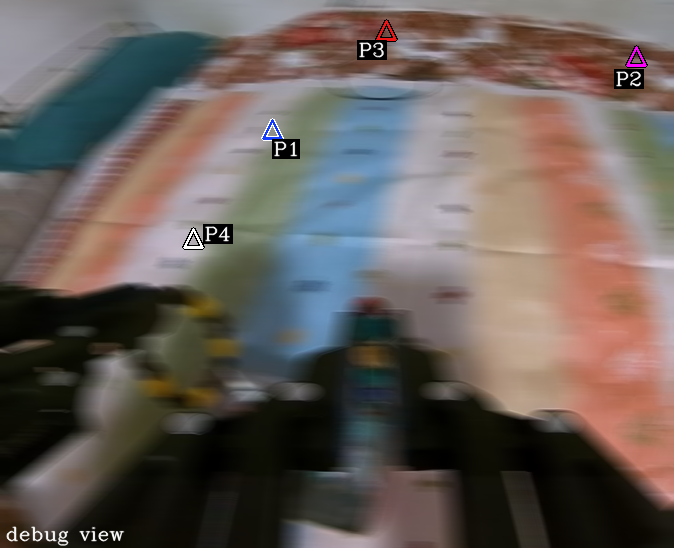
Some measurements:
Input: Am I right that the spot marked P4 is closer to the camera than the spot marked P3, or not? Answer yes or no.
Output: Yes
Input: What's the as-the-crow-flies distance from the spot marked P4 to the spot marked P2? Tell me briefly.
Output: The distance is about 1036 mm.
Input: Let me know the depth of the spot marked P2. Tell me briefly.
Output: Roughly 506 mm from the viewpoint.
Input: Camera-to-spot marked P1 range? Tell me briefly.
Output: The depth is 562 mm.
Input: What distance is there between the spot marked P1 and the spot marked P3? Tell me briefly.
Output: Best guess: 455 mm.
